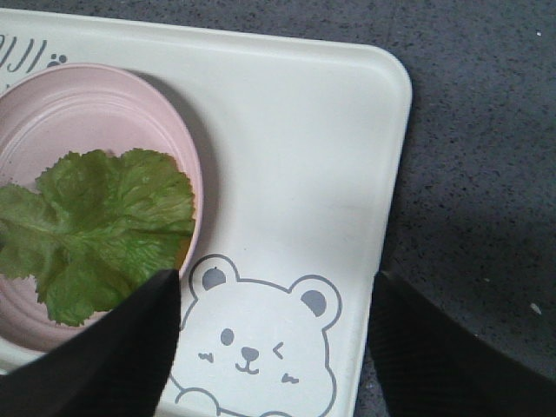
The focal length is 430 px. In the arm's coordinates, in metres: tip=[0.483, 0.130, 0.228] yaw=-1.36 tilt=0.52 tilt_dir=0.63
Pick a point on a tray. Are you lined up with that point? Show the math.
Tray: pixel (296, 122)
Spot straight below the gripper: (326, 265)
Error right in the image ≈ -0.020 m
Error up in the image ≈ 0.095 m
Image right, in the arm's axes = (cos(yaw), sin(yaw)) = (cos(-1.36), sin(-1.36)) = (0.209, -0.978)
Image up, in the arm's axes = (-sin(yaw), cos(yaw)) = (0.978, 0.209)
Move = error right × image right + error up × image up = -0.020 × (0.209, -0.978) + 0.095 × (0.978, 0.209) = (0.089, 0.039) m
Target = tip + move = (0.483, 0.130) + (0.089, 0.039) = (0.572, 0.169) m
Length of the move = √(0.089² + 0.039²) = 0.097 m
Lined up (within 0.02 m)? 0.097 ≥ 0.02, so no
